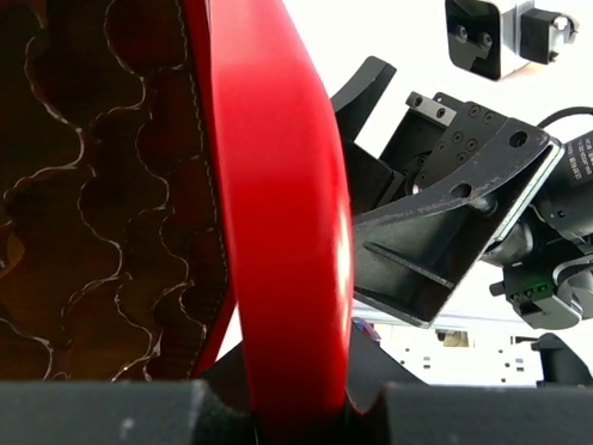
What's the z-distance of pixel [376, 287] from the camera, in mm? 214 mm
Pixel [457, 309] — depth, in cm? 90.5 cm
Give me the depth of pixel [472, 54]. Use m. 0.252 m
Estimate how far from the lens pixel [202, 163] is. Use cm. 23.7 cm
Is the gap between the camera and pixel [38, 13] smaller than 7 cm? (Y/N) N
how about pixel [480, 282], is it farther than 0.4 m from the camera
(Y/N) Y
